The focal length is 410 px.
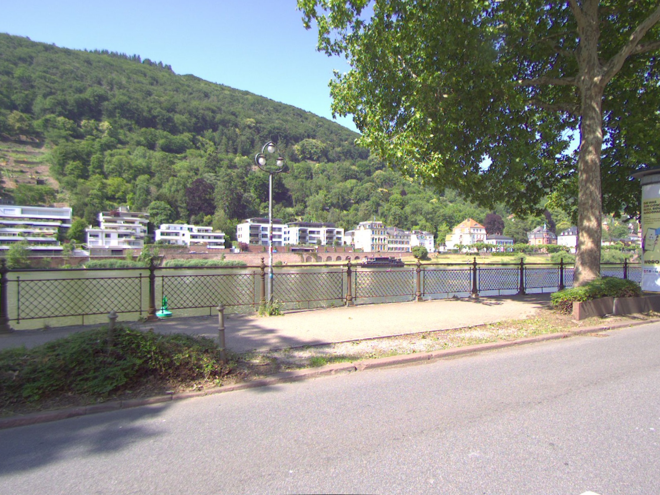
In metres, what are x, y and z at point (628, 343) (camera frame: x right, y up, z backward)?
(5.33, -1.64, -7.19)

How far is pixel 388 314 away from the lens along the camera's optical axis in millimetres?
9506

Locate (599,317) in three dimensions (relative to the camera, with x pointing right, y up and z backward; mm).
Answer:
(6381, -1576, -9530)

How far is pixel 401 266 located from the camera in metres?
12.1

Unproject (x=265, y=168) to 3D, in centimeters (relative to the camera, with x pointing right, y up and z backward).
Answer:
(-150, 178, -952)

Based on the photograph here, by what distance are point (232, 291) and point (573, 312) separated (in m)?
8.00

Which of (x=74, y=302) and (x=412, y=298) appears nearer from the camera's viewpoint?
(x=74, y=302)

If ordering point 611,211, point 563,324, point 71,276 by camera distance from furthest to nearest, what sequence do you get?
point 611,211 → point 563,324 → point 71,276

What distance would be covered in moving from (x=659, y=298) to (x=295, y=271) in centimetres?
1040

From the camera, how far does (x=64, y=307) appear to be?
25.9 feet

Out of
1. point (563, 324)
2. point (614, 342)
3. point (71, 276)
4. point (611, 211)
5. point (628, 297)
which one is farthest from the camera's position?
point (611, 211)

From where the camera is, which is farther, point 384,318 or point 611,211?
point 611,211

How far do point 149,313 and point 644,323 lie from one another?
1109cm

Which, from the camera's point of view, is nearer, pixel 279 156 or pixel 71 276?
pixel 71 276

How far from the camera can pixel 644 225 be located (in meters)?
13.4

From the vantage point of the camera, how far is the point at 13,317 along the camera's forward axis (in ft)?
24.6

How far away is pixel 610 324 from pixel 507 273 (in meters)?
5.44

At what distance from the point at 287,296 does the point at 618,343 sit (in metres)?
6.97

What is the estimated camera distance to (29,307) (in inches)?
303

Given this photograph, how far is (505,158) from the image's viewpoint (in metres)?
11.1

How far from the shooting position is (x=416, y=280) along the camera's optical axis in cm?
1236

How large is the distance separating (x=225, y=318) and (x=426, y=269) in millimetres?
6561

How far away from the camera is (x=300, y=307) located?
10085 mm
